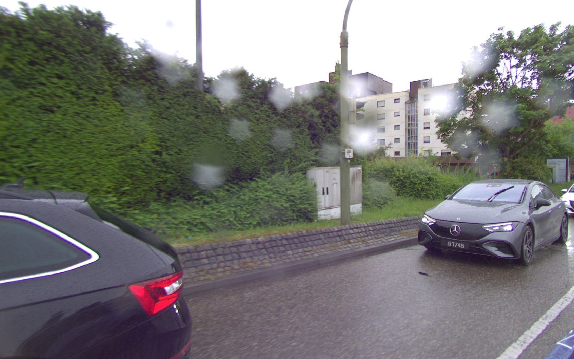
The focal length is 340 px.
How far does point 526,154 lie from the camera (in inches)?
808

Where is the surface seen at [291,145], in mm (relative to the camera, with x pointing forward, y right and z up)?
(8802, 126, 871)

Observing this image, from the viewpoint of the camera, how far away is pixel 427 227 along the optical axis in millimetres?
6653

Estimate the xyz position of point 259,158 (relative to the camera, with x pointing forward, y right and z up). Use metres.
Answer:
(8.04, -0.66, 0.48)

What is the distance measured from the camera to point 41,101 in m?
5.01

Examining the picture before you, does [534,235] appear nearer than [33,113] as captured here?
No

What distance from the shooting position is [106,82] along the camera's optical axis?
5776 millimetres

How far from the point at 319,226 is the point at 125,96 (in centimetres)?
440

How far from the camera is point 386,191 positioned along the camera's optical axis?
11.4 meters

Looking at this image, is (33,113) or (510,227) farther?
(510,227)

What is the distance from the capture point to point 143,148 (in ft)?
19.0

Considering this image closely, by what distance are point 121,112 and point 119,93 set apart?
0.40 meters

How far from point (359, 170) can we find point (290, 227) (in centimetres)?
396

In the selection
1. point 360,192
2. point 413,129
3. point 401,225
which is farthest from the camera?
point 413,129

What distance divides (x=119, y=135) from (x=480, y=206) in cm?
660

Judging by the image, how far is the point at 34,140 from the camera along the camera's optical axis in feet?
15.7

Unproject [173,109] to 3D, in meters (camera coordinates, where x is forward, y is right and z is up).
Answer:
(6.55, -2.18, 1.30)

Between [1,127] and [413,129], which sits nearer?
[1,127]

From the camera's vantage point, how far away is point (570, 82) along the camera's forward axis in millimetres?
17801

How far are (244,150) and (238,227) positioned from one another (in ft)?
6.12

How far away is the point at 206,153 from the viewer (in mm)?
6772

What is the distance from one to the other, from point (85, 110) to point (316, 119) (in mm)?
6347

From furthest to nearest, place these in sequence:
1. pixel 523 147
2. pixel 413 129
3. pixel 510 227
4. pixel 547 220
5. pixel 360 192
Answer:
pixel 413 129, pixel 523 147, pixel 360 192, pixel 547 220, pixel 510 227
